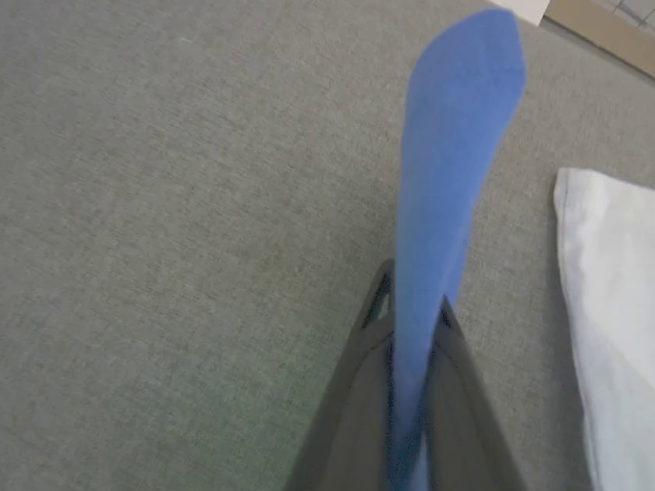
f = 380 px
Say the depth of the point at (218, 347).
The camera is 158 millimeters from the point at (218, 347).
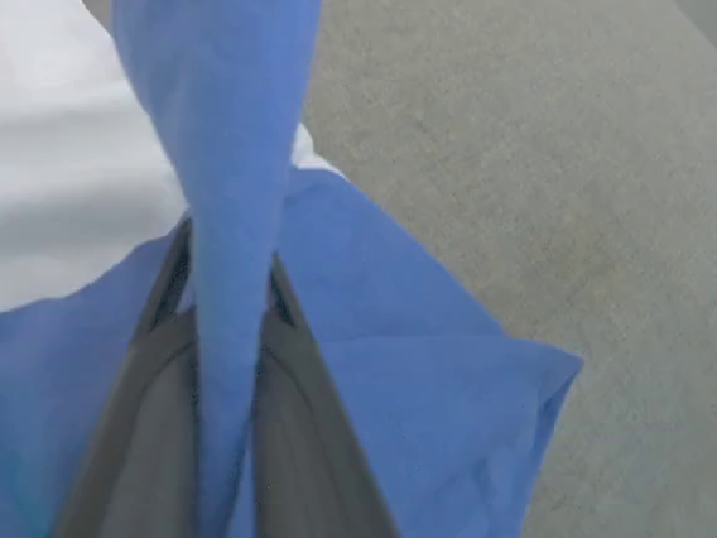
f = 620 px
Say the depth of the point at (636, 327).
The camera is 301 millimeters from the point at (636, 327).
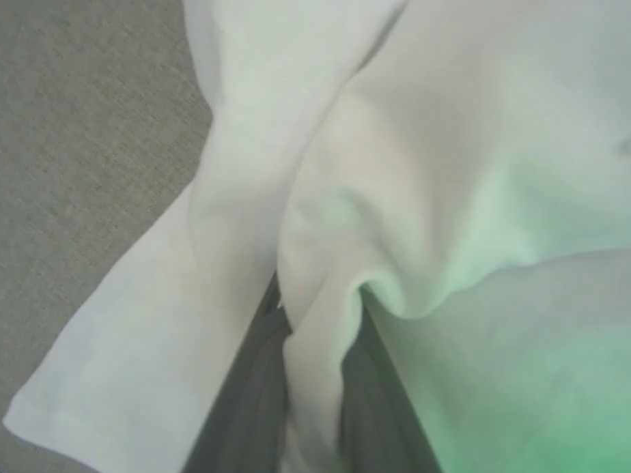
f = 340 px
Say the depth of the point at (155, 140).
The camera is 108 millimeters from the point at (155, 140).
